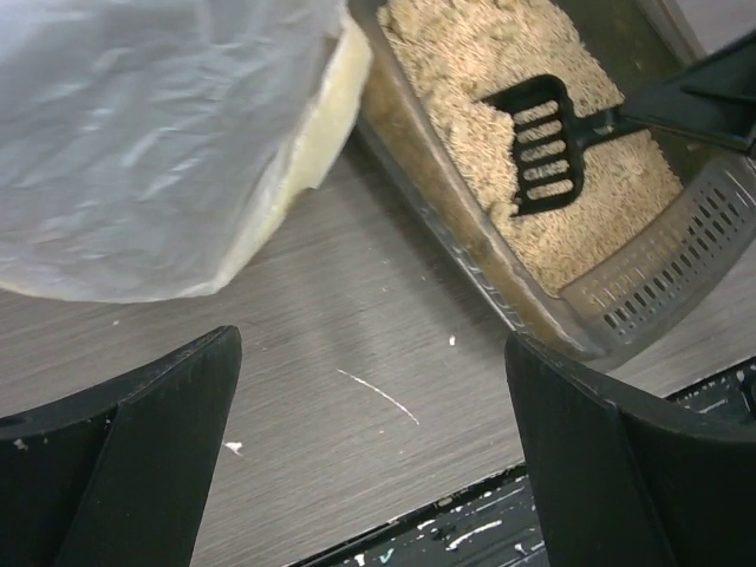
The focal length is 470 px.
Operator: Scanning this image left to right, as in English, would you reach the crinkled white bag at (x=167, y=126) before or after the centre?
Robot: before
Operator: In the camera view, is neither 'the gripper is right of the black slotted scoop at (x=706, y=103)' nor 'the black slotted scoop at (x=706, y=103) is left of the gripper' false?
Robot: no
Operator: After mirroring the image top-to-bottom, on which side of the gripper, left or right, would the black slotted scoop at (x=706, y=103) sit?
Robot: right
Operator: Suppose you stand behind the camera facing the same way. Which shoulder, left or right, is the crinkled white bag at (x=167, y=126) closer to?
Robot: left
